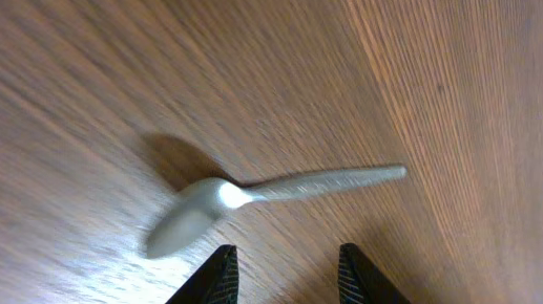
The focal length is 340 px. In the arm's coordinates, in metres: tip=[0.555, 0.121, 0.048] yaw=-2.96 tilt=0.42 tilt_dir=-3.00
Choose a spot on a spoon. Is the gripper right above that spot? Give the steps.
Spoon: pixel (213, 197)
Where the gripper would land: (234, 166)
Offset right in the picture ≈ -0.010 m
Offset up in the picture ≈ -0.013 m
Picture right, in the arm's axes = (cos(yaw), sin(yaw)) = (cos(-2.96), sin(-2.96)) = (-0.984, -0.181)
Picture up, in the arm's axes = (-sin(yaw), cos(yaw)) = (0.181, -0.984)
Move = offset right * picture right + offset up * picture up = -0.010 * (-0.984, -0.181) + (-0.013) * (0.181, -0.984) = (0.007, 0.015) m
Target = tip + move = (0.555, 0.121) + (0.007, 0.015) = (0.562, 0.136) m
Distance to move = sqrt(0.007^2 + 0.015^2) = 0.017 m
Lined up (within 0.02 m)? 0.017 < 0.02, so yes
